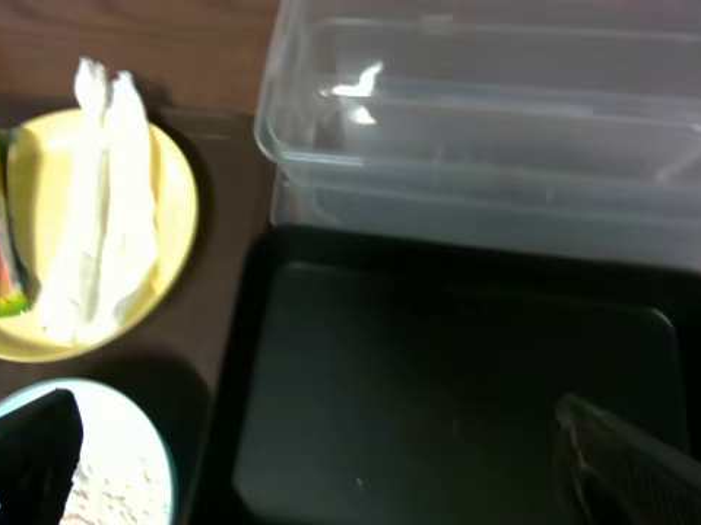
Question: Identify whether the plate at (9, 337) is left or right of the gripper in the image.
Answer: left

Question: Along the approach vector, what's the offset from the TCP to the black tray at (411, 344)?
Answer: 17.0cm

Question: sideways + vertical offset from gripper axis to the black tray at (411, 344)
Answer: 6.2cm to the right, 9.6cm down

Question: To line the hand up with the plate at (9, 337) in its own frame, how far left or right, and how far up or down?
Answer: 19.3cm to the left, 9.9cm down

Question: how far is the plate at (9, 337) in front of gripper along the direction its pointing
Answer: 18.0cm

